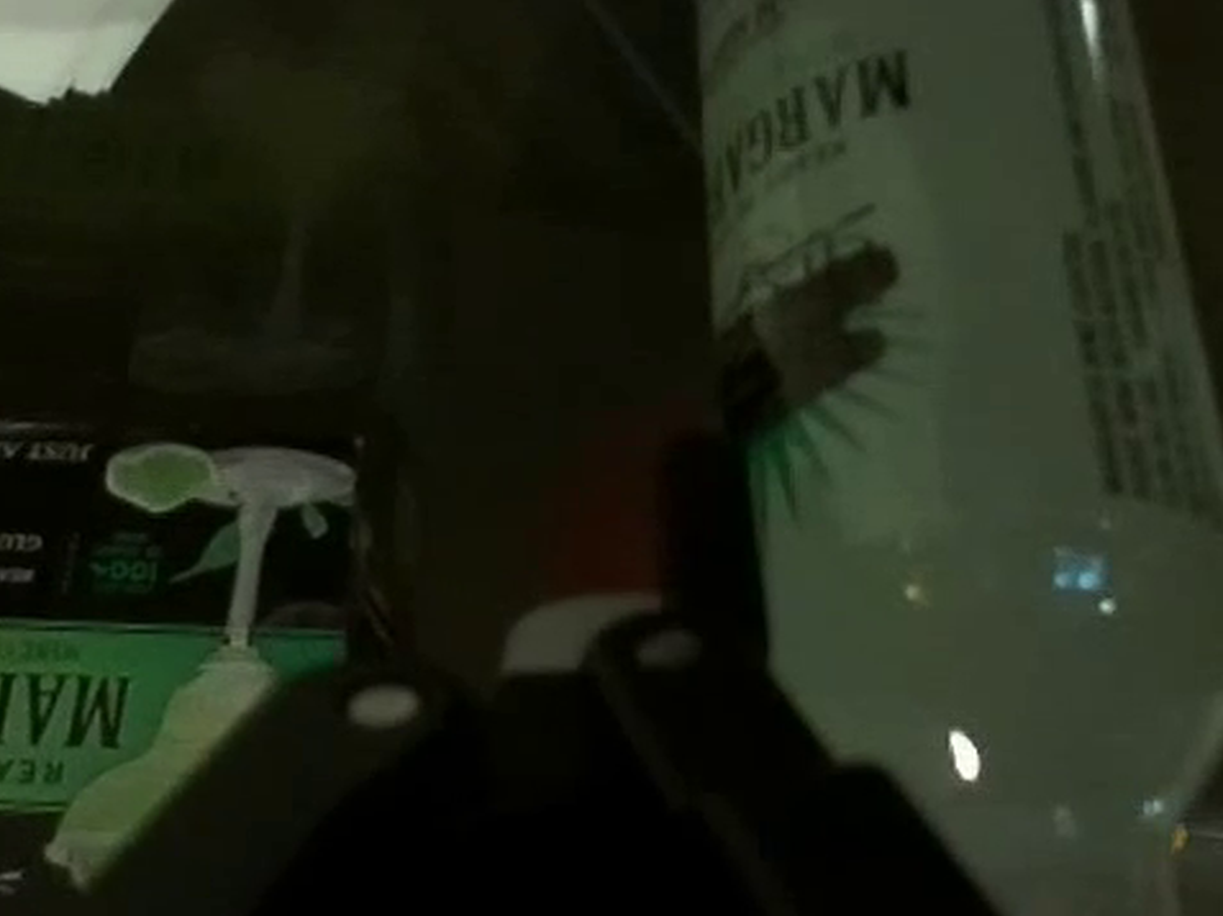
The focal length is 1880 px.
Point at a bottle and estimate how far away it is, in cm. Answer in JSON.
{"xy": [962, 363], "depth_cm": 16.0}
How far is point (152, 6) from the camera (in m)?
0.23
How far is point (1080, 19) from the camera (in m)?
0.18
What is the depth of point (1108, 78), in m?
0.18
